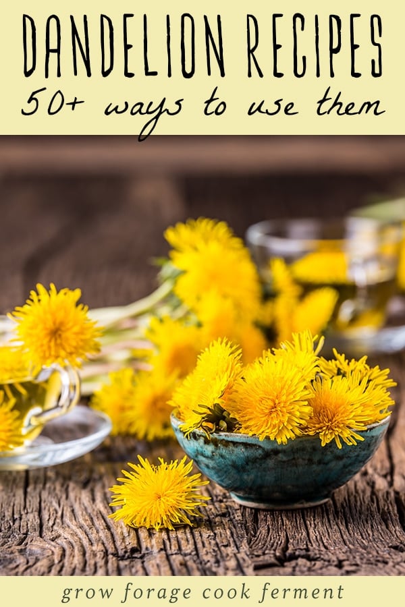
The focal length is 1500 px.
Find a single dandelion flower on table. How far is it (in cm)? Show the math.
Position in the image: (158, 494)
Edges: (111, 502), (207, 483)
Size in the image = √((207 - 111)² + (502 - 483)²) = 98 px
Real size ≈ 4.6 cm
Depth = focal length · real size / size in the image = 1500 · 4.6 / 98 = 70.4 cm
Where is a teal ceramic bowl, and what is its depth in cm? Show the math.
Position in the image: (279, 465)
Edges: (185, 452), (362, 467)
Size in the image = √((362 - 185)² + (467 - 452)²) = 178 px
Real size ≈ 8.3 cm
Depth = focal length · real size / size in the image = 1500 · 8.3 / 178 = 69.9 cm
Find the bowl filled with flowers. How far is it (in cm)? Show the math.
Position in the image: (281, 420)
Edges: (171, 422), (388, 418)
Size in the image = √((388 - 171)² + (422 - 418)²) = 217 px
Real size ≈ 10.1 cm
Depth = focal length · real size / size in the image = 1500 · 10.1 / 217 = 69.8 cm
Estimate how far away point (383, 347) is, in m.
1.022
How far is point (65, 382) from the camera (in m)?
0.801
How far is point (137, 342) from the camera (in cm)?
91.5
